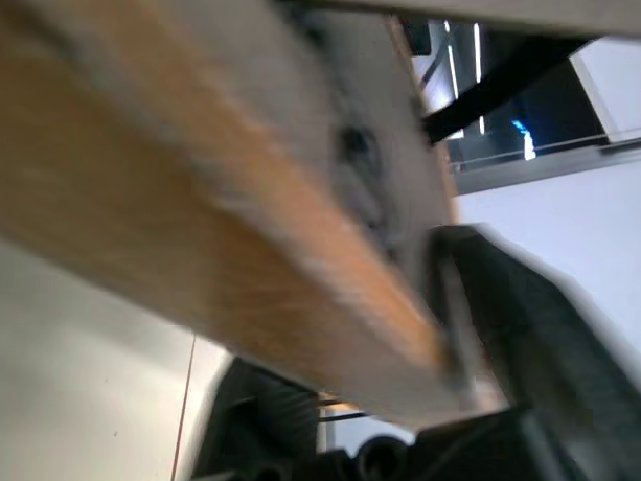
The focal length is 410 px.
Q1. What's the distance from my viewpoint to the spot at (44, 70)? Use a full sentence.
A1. Seen from the camera, the spot at (44, 70) lies at a depth of 4.1 centimetres.

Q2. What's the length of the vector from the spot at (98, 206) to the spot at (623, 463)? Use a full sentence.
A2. The Euclidean distance from the spot at (98, 206) to the spot at (623, 463) measures 10.7 centimetres.

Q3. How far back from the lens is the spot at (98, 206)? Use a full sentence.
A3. Along the camera's viewing axis, the spot at (98, 206) is 5.3 centimetres out.

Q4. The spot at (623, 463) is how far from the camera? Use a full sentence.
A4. Relative to the camera, the spot at (623, 463) sits at a depth of 8.3 centimetres.

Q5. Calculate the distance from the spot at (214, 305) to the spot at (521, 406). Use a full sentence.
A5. The vector from the spot at (214, 305) to the spot at (521, 406) has a length of 5.9 centimetres.

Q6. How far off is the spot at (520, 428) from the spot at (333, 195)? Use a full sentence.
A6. The distance from the spot at (333, 195) to the spot at (520, 428) is 5.3 centimetres.

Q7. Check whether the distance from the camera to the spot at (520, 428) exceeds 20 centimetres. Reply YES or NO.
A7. NO

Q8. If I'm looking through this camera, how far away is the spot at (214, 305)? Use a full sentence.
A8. Looking through the camera, the spot at (214, 305) is about 7.4 centimetres away.

